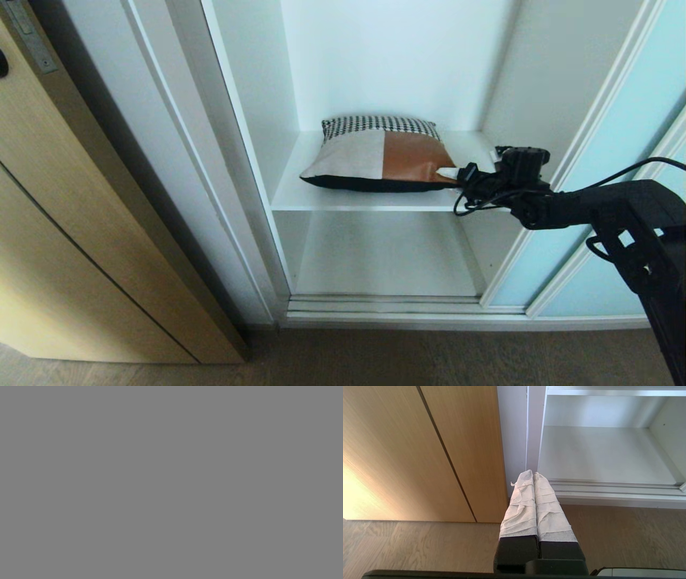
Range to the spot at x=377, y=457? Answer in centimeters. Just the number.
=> 52.1
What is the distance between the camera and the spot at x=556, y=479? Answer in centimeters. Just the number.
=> 90.8
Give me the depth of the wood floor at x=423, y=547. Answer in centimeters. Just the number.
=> 77.1
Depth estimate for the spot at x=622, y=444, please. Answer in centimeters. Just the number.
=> 105.6
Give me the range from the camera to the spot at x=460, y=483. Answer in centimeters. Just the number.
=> 60.7
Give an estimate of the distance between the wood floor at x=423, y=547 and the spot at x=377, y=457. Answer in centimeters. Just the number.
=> 43.9
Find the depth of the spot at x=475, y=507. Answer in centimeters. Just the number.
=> 72.1
